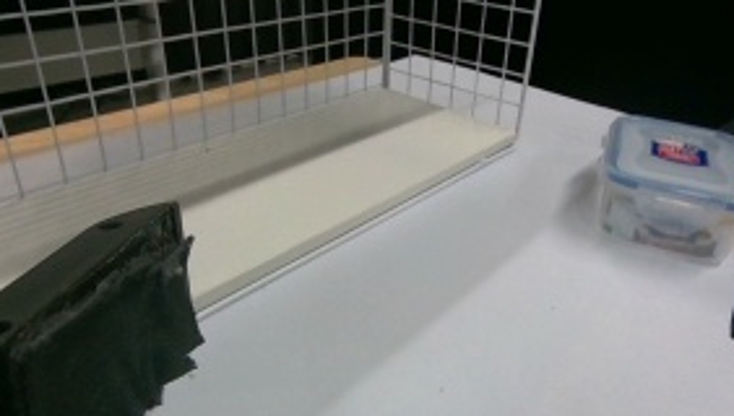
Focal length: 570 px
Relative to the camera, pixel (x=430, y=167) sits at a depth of 417 mm.
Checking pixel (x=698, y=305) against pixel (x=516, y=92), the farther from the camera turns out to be pixel (x=516, y=92).
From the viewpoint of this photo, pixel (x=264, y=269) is 312 mm away.
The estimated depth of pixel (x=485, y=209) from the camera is 394 mm.
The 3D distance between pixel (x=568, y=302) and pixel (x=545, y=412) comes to 83 mm.
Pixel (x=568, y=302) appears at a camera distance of 307 mm.
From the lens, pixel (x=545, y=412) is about 241 mm away.
